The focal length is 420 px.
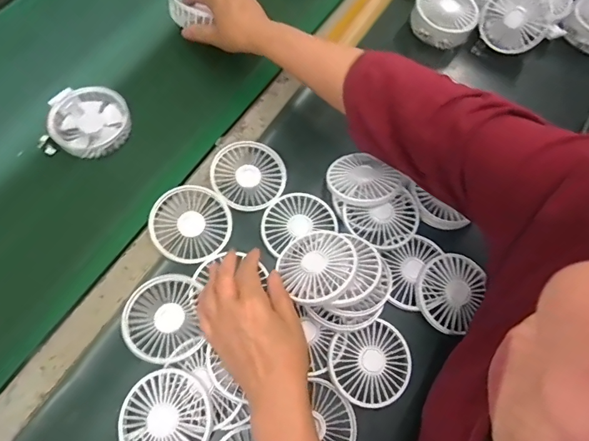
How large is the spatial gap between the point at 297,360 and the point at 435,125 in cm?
23.4

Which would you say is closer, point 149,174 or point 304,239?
point 304,239

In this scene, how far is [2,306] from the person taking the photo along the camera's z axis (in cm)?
60.7

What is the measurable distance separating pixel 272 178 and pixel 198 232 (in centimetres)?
11.1

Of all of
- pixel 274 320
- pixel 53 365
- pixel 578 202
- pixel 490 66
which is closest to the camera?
pixel 578 202

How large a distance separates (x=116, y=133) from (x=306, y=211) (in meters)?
0.25

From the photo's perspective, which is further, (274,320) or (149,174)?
(149,174)

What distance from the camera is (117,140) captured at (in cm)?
52.1

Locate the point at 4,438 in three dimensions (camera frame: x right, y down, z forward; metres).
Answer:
(-0.272, 0.205, 0.397)

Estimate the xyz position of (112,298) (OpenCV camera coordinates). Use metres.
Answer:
(-0.195, 0.083, 0.453)

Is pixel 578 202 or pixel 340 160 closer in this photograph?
pixel 578 202

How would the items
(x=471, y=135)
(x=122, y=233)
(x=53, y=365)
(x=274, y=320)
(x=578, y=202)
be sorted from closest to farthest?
(x=578, y=202)
(x=471, y=135)
(x=274, y=320)
(x=53, y=365)
(x=122, y=233)

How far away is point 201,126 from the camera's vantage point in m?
0.72

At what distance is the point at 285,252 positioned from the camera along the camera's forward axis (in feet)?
1.53

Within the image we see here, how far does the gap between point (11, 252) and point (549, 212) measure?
2.277ft

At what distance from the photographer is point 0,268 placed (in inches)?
24.43

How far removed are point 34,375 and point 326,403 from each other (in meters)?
0.29

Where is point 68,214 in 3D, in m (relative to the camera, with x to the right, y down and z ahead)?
(-0.367, -0.010, 0.687)

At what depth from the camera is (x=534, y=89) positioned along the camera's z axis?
24.45 inches

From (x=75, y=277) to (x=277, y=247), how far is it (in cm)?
38.7

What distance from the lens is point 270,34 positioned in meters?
0.49

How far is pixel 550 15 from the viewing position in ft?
1.91

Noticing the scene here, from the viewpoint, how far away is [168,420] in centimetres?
39.1
